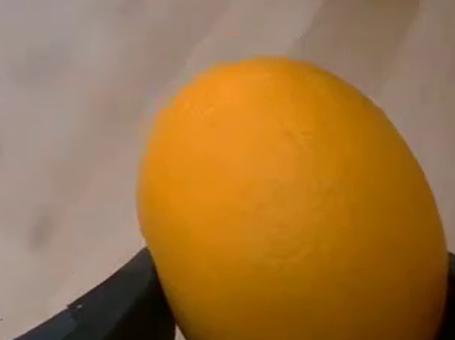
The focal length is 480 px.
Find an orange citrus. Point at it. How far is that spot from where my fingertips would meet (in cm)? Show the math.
Where the fingertips would meet: at (289, 273), depth ≈ 11.0 cm
Orange citrus: at (289, 235), depth ≈ 7.1 cm
Ahead = object depth − fingertip depth = 7.1 − 11.0 = -3.9 cm
Right of the fingertips ≈ -0.4 cm
Down from the fingertips ≈ -1.2 cm
Total distance = √(ahead² + right² + down²) = √((-3.9)² + (-0.4)² + (-1.2)²) = 4.1 cm
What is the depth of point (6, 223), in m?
0.203
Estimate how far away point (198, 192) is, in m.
0.077
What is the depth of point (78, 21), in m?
0.267
